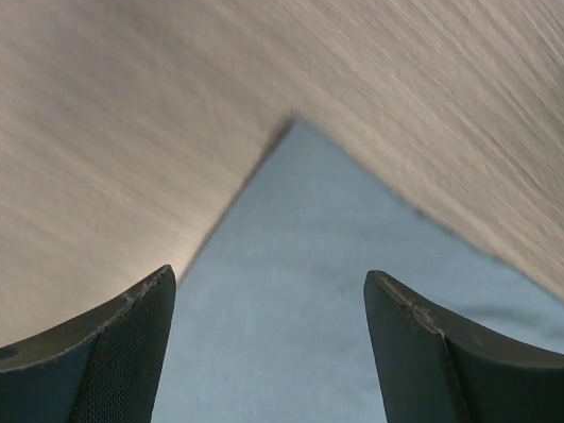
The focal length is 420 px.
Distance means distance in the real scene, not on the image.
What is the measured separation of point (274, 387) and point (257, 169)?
0.492ft

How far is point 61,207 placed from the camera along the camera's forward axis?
217 millimetres

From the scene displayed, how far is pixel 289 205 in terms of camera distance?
24.6cm

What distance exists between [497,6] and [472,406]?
0.811ft

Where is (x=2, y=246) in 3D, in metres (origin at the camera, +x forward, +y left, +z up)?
(0.215, 0.146, -0.018)

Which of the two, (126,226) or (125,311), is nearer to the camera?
(125,311)

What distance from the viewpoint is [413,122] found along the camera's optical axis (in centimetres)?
25.0

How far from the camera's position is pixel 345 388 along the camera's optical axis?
0.29m

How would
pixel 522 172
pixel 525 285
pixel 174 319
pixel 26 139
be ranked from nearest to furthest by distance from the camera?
pixel 26 139
pixel 174 319
pixel 522 172
pixel 525 285

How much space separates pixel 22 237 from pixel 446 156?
24.8cm

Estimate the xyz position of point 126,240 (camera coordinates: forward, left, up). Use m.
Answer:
(0.230, 0.086, -0.016)

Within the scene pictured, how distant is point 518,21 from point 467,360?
24.8cm

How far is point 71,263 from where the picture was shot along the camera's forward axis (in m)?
0.23

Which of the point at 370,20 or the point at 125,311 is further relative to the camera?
the point at 370,20

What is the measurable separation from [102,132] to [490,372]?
0.668 ft

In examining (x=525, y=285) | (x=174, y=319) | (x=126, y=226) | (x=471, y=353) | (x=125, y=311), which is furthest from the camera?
(x=525, y=285)

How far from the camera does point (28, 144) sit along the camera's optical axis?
206 millimetres

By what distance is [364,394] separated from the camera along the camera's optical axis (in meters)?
0.30

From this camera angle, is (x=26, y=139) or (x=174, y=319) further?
(x=174, y=319)

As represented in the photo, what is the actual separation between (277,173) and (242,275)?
0.07m

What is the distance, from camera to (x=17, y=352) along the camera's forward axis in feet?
0.25

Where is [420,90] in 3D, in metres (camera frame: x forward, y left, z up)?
(0.245, -0.081, 0.070)

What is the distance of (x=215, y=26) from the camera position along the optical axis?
21.1 cm
